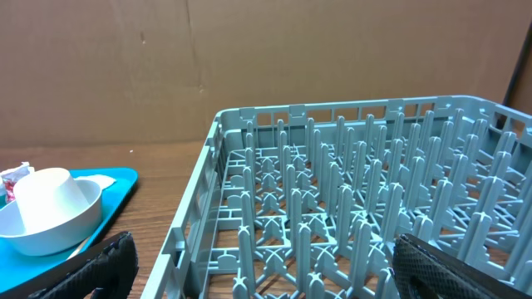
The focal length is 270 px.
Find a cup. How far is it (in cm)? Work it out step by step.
Position in the image: (52, 202)
Endpoints: (37, 171), (59, 223)
Span in the image = sqrt((59 - 37)^2 + (223 - 171)^2) = 56 px
Physical span ≈ 7.4 cm
Depth = focal length * physical span / span in the image = 270 * 7.4 / 56 = 35.7 cm
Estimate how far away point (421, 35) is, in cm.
53.8
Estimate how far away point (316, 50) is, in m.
0.553
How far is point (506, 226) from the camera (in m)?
0.329
